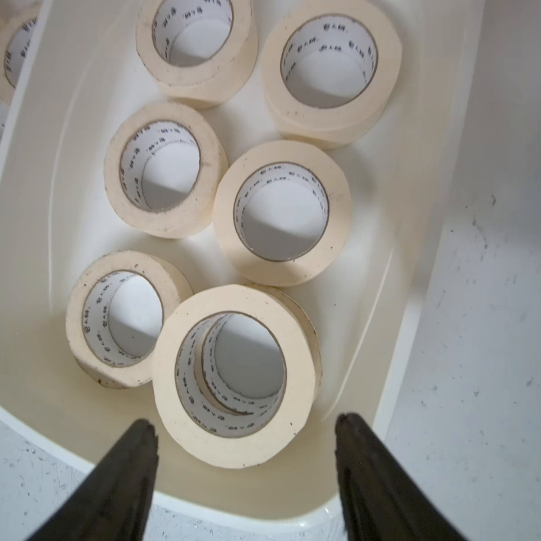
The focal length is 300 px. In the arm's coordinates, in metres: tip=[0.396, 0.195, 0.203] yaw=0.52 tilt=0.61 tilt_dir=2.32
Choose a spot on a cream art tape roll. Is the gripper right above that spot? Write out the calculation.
Cream art tape roll: at (340, 27)
Spot straight below the gripper: (272, 353)
Gap right in the picture ≈ 0.065 m
Gap up in the picture ≈ 0.272 m
Picture right, in the arm's axes = (cos(yaw), sin(yaw)) = (cos(0.52), sin(0.52)) = (0.868, 0.497)
Picture up, in the arm's axes = (-sin(yaw), cos(yaw)) = (-0.497, 0.868)
Move = gap right × picture right + gap up × picture up = 0.065 × (0.868, 0.497) + 0.272 × (-0.497, 0.868) = (-0.079, 0.268) m
New position = tip + move = (0.396, 0.195) + (-0.079, 0.268) = (0.317, 0.463) m
Distance to move = √((-0.079)² + 0.268²) = 0.279 m
Lined up (within 0.02 m)? 0.279 ≥ 0.02, so no
